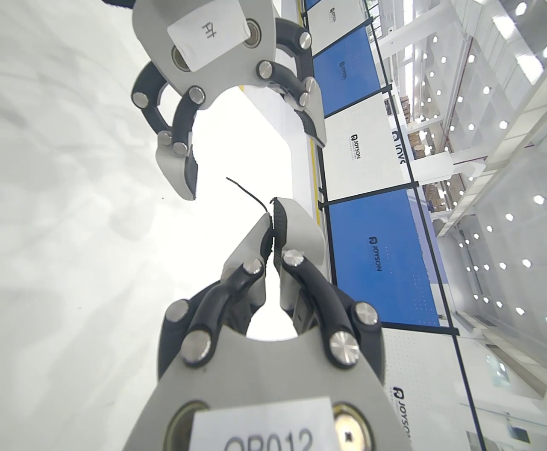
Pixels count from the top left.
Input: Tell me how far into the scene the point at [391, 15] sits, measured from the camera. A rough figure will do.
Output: 4.1 m
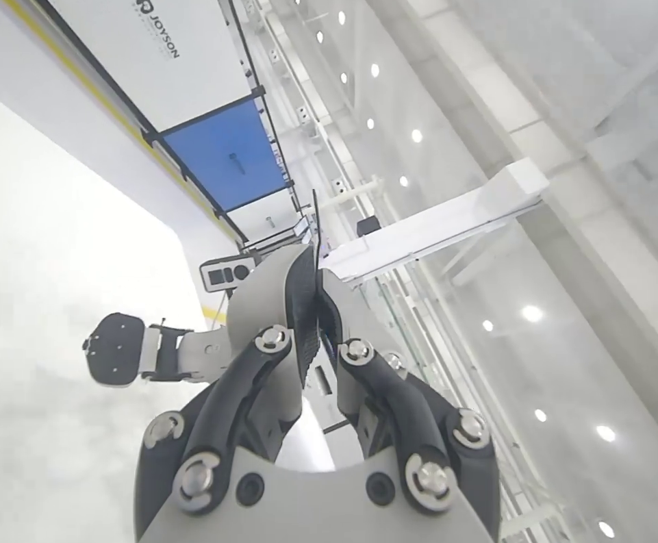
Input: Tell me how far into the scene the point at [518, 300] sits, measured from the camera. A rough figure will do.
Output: 4.0 m
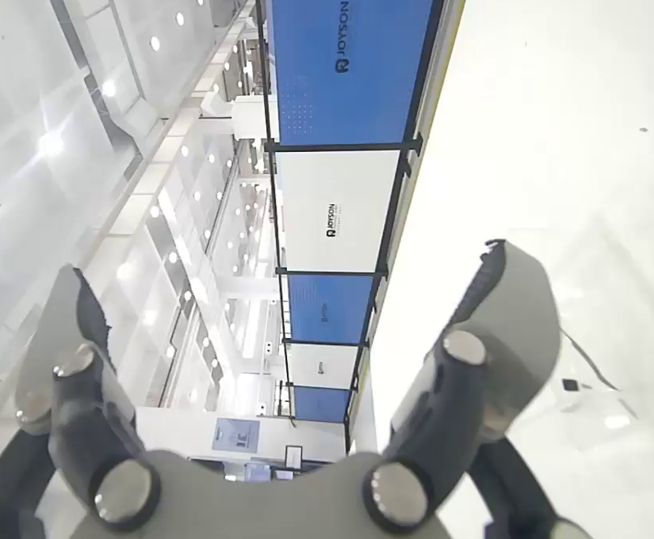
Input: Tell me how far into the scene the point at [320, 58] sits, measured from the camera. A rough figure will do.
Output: 2.1 m
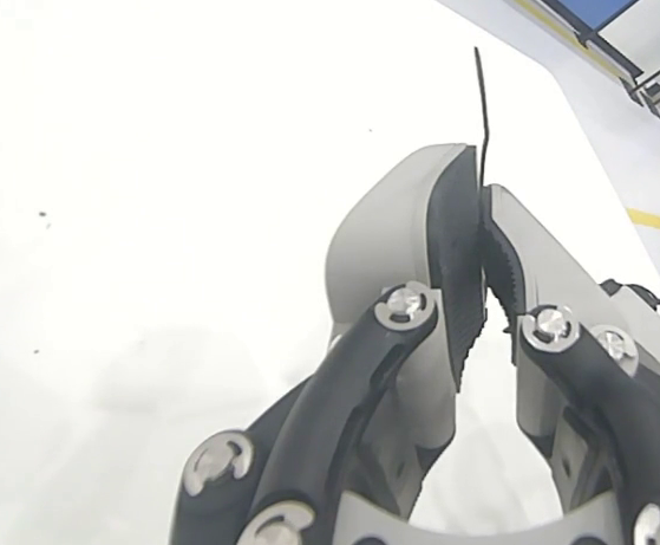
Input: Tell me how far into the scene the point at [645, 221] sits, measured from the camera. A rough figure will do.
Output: 2.3 m
